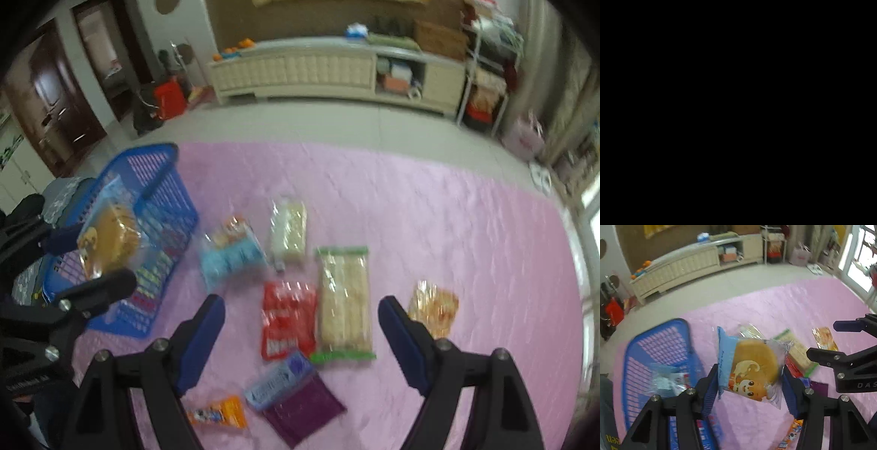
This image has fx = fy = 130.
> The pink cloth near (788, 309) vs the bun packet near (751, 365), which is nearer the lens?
the bun packet
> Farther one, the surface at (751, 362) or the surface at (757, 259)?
the surface at (757, 259)
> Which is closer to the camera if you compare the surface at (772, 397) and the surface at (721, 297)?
the surface at (772, 397)
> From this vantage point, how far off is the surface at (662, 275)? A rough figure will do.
1134 mm
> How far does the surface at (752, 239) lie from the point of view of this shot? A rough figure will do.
1161 mm
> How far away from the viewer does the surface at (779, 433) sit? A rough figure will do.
201 mm
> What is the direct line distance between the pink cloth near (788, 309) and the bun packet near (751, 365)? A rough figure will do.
335 mm
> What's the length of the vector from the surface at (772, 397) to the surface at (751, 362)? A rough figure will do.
38 mm
